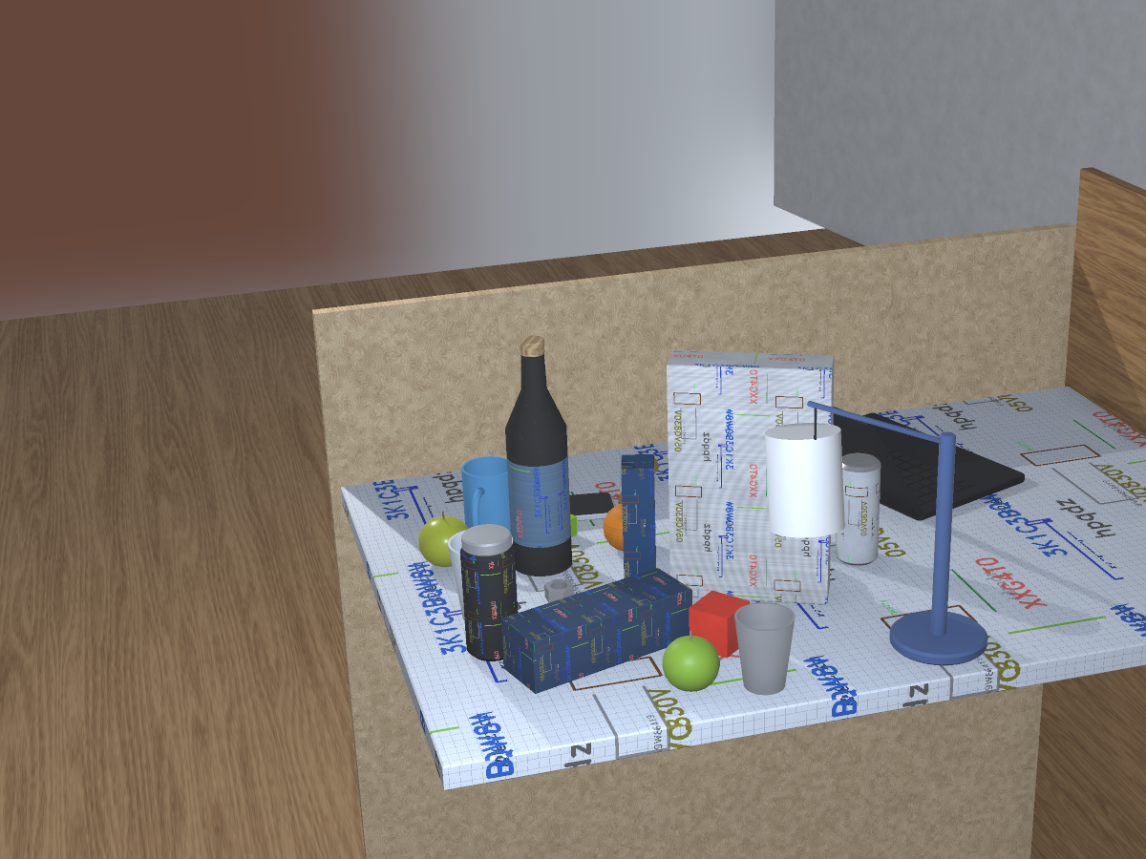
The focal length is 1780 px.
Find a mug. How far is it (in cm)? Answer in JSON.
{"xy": [486, 492], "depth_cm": 227.5}
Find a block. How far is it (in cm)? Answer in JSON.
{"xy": [716, 620], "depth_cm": 200.9}
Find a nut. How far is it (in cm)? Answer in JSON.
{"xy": [558, 590], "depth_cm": 215.2}
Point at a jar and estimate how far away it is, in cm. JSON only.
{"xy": [487, 588], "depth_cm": 198.9}
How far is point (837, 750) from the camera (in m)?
2.956
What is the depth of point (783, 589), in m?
2.130
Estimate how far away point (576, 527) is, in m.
2.328
